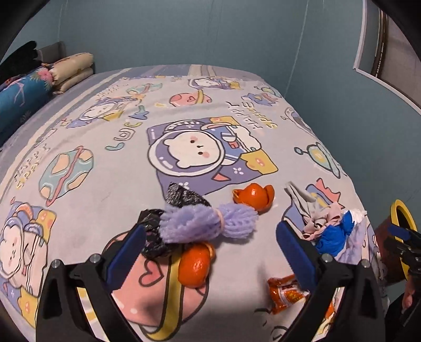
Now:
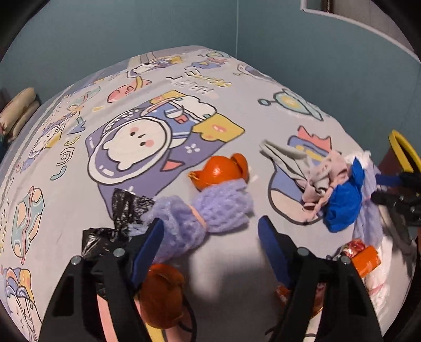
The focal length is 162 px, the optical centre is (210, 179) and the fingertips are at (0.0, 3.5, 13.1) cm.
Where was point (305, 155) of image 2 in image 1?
[315, 200]
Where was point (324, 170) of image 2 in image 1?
[323, 213]
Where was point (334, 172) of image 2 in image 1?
[330, 216]
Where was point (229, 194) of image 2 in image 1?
[250, 213]
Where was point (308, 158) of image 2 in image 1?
[316, 203]
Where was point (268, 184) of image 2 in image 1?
[283, 212]
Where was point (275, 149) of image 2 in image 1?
[295, 190]
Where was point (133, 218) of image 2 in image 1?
[181, 205]
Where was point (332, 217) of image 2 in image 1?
[320, 247]
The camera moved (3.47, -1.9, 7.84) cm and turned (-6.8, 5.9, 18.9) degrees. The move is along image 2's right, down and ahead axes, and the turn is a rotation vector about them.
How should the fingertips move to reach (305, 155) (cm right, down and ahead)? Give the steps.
Same point in image 1: (315, 200)
Lens distortion: too large to triangulate
Depth by eye ≈ 19.0 cm
Right of the camera ≈ 12.8 cm
Down from the camera ≈ -3.1 cm
Offset = (right, down, depth) − fingertips = (12.8, -3.1, 19.0) − (0.0, 3.5, 13.1) = (12.8, -6.6, 5.9) cm
Between the fingers? no
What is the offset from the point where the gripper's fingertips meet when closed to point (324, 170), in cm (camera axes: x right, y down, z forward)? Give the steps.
Same point in image 1: (323, 213)
Lens distortion: too large to triangulate
Depth by eye ≈ 14.8 cm
Right of the camera ≈ 12.6 cm
Down from the camera ≈ -0.9 cm
Offset = (right, down, depth) − fingertips = (12.6, -0.9, 14.8) − (0.0, 3.5, 13.1) = (12.6, -4.4, 1.7) cm
Between the fingers? no
